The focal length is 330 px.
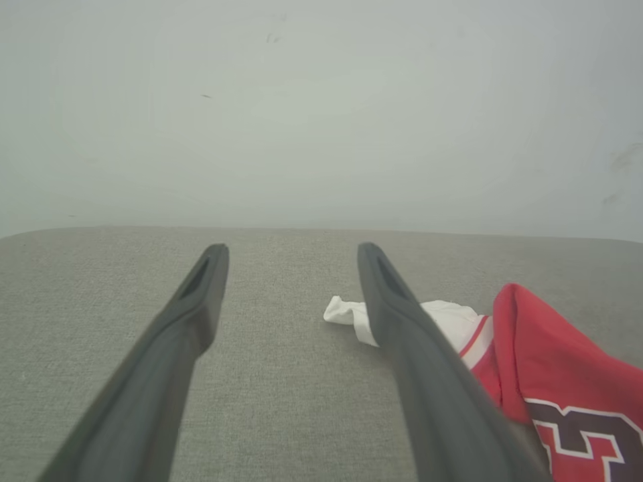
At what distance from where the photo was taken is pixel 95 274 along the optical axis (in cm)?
34.3

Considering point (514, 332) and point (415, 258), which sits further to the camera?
point (415, 258)

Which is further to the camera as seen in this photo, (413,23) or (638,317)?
(413,23)

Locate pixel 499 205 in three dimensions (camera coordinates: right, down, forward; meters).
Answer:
(0.374, -0.076, 0.702)

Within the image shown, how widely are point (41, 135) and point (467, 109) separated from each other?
2.460 ft

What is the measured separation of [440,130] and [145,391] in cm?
64.4

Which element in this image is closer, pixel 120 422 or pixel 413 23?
pixel 120 422

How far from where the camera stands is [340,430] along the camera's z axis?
22.5cm

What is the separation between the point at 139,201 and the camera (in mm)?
599

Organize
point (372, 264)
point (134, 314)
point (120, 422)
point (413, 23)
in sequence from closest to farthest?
1. point (120, 422)
2. point (372, 264)
3. point (134, 314)
4. point (413, 23)

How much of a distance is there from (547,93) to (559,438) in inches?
24.09

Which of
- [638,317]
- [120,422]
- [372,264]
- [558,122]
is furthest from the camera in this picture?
[558,122]

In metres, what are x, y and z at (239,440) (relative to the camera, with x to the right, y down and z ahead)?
(-0.054, 0.130, 0.212)

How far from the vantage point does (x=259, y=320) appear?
30.2 centimetres

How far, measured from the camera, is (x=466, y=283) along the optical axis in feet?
1.27

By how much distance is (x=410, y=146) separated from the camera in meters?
0.61

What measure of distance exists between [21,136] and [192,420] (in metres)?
0.60

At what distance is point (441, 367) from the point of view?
65 mm

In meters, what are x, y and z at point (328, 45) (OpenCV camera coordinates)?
(0.011, -0.315, 0.512)

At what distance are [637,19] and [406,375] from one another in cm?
83.4

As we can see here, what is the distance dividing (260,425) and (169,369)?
0.19 m

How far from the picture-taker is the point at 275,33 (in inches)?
19.44

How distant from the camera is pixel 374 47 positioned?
52.2cm
